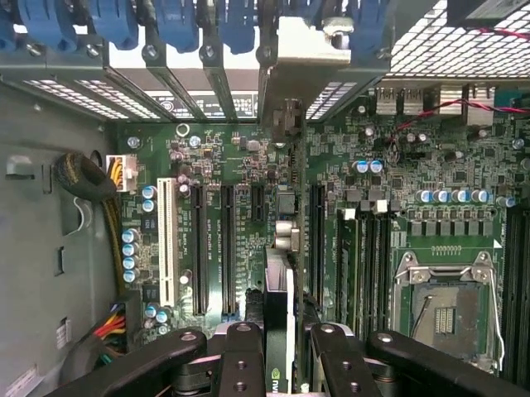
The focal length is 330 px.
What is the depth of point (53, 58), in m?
0.114
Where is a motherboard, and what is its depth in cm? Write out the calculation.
Location: (407, 206)
Opposite edges: (121, 209), (506, 243)
Apparent size = sqrt((506 - 121)**2 + (243 - 209)**2) = 386 px
True size ~ 27.7 cm
Depth = focal length * true size / apparent size = 330 * 27.7 / 386 = 23.7 cm
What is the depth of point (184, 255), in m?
0.228
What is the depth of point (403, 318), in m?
0.236
